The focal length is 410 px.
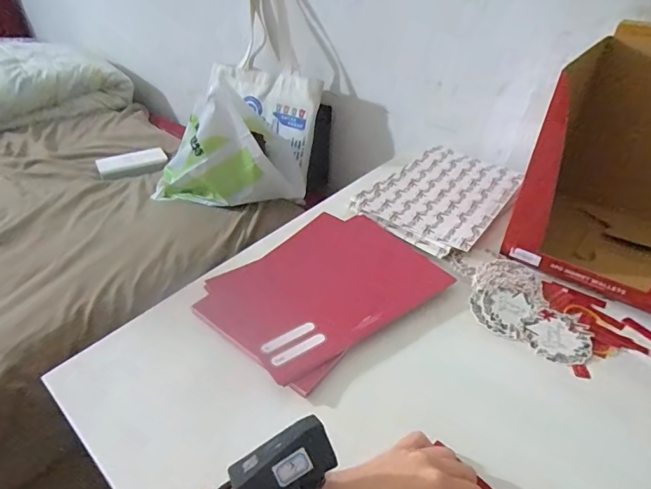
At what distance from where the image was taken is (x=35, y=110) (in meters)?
1.23

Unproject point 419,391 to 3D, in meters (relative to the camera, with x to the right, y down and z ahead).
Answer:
(0.093, 0.148, 0.421)

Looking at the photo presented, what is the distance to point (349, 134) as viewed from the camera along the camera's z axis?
0.96m

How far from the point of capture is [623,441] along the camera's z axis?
39.0cm

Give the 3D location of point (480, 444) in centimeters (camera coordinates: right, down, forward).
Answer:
(14.1, 18.4, 39.1)

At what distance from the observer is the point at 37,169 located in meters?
0.93

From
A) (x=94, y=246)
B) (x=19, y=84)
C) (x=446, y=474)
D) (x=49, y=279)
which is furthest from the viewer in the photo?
(x=19, y=84)

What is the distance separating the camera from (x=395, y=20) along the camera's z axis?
815mm

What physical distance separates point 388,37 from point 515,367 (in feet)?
2.20

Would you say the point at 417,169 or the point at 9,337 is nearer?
the point at 9,337

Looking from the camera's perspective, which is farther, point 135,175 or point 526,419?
point 135,175

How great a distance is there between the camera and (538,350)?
46.1cm

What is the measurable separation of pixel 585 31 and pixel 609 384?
1.654 feet

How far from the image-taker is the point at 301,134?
0.89 m

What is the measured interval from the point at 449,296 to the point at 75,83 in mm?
1285

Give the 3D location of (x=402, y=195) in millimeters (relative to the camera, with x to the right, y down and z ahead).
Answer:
(120, -78, 665)

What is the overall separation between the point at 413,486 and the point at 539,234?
35.2 centimetres

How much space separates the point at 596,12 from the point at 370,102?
41.0cm

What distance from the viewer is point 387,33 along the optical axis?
83.3 centimetres

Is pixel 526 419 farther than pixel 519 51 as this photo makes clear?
No

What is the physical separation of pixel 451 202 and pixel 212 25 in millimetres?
1452

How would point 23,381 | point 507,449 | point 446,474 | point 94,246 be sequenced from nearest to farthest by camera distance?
1. point 446,474
2. point 507,449
3. point 23,381
4. point 94,246

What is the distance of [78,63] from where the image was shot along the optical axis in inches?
48.12
